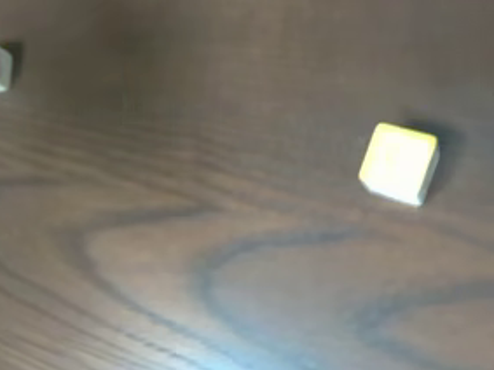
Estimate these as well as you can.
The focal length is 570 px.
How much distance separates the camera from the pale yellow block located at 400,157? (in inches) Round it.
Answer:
11 inches
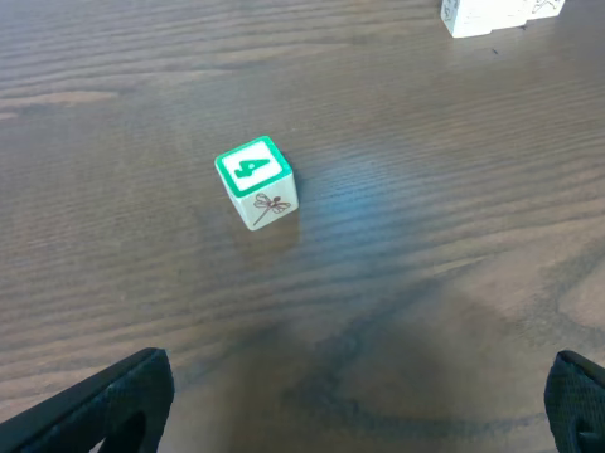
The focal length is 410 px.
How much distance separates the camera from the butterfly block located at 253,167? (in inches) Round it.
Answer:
8 inches
